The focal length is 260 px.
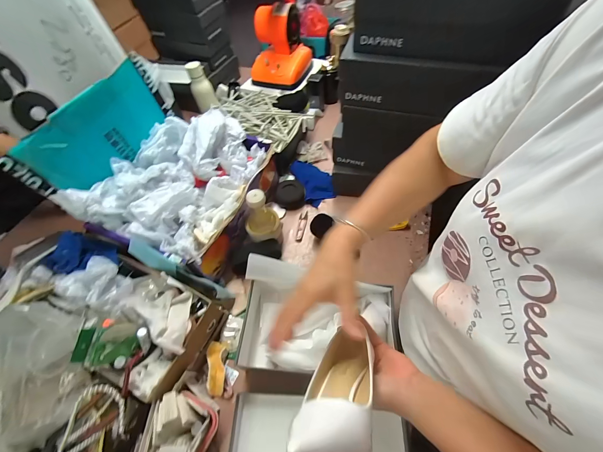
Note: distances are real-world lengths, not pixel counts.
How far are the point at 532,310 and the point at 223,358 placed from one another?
1.720 ft

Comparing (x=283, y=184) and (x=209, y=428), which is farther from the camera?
(x=283, y=184)

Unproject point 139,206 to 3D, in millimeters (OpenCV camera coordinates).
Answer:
(-335, -39, 541)

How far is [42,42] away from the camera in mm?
447

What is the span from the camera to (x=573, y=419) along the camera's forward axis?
166 mm

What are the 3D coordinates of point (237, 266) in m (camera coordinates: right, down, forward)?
(-0.158, 0.099, 0.644)

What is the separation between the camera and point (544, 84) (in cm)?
21.0

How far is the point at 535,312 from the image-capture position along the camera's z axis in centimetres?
19.8

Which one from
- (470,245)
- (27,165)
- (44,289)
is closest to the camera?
(470,245)

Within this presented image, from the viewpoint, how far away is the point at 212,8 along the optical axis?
3.113 ft

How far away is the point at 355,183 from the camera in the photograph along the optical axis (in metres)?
0.821

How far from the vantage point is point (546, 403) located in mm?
178

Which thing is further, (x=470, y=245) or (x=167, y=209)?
(x=167, y=209)

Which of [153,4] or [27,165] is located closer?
[27,165]

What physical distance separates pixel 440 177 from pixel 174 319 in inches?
20.51

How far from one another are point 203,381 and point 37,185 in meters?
0.494

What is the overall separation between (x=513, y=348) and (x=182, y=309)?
1.676ft

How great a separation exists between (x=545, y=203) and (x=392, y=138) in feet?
1.515

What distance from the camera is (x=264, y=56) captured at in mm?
885

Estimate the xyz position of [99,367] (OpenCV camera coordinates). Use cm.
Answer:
(-35.9, 25.1, 46.5)

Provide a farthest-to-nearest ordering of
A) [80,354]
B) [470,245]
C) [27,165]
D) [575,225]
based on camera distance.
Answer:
[27,165] → [80,354] → [470,245] → [575,225]

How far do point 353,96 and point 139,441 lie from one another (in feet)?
2.406

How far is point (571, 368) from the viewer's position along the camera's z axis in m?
0.171
